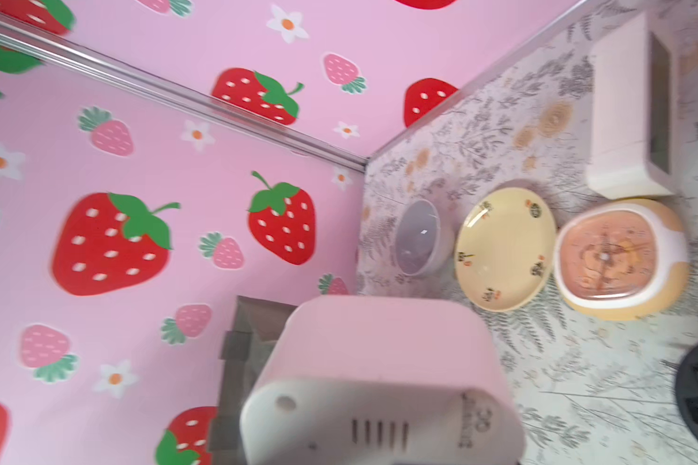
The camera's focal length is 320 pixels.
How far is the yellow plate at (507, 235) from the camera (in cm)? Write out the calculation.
True span: about 15.2 cm
Edges: (498, 311), (511, 187)
Span in pixels = sqrt((511 - 498)^2 + (311 - 187)^2) = 125 px
Depth = focal length * true span / span in pixels = 320 * 15.2 / 125 = 38.9 cm
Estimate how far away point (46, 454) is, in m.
0.521
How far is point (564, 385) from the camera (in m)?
0.337
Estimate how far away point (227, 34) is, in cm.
51.3
